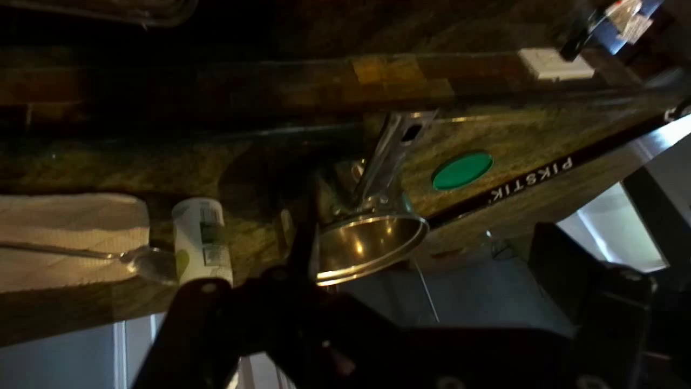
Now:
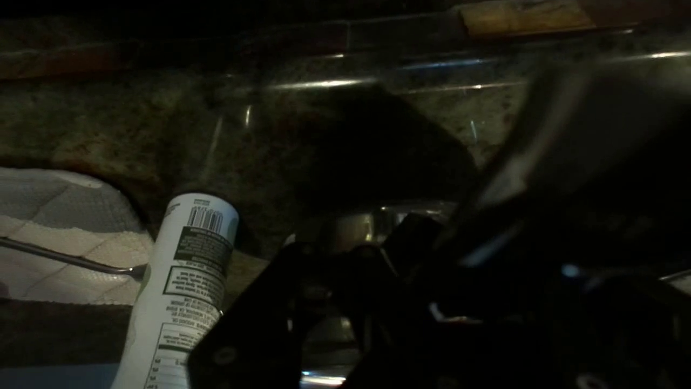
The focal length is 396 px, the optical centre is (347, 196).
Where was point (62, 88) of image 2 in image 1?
[128, 143]
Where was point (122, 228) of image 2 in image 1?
[136, 226]
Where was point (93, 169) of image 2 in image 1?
[127, 189]
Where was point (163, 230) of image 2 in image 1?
[183, 224]
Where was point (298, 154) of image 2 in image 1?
[273, 171]
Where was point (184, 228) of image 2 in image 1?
[201, 222]
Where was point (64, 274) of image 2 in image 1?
[60, 265]
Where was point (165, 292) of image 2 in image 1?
[205, 264]
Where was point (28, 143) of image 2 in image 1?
[85, 177]
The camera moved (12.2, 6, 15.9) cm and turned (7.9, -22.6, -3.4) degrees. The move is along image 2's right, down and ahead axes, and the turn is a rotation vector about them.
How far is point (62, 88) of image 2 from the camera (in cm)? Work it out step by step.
Same point in image 1: (128, 143)
Lens distortion: small
Without the rotation = (128, 143) rotated by (-7.9, 22.6, 3.4) degrees = (306, 195)
Parallax in x = 306 − 62 = 244 px
Pixels from centre = 306 − 347 = -41 px
Depth = (focal length × move right − pixels from centre × move ahead) / parallax = (396 × 12.2 − (-41) × 15.9) / 244 = (4831.2 − (-651.9)) / 244 = 5483.1 / 244 = 22.5 cm
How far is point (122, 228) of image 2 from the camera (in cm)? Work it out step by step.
Same point in image 1: (136, 226)
Lens distortion: small
Without the rotation = (136, 226) rotated by (-7.9, 22.6, 3.4) degrees = (305, 269)
Parallax in x = 305 − 122 = 183 px
Pixels from centre = 305 − 347 = -42 px
Depth = (focal length × move right − pixels from centre × move ahead) / parallax = (396 × 12.2 − (-42) × 15.9) / 183 = (4831.2 − (-667.8)) / 183 = 5499 / 183 = 30.0 cm
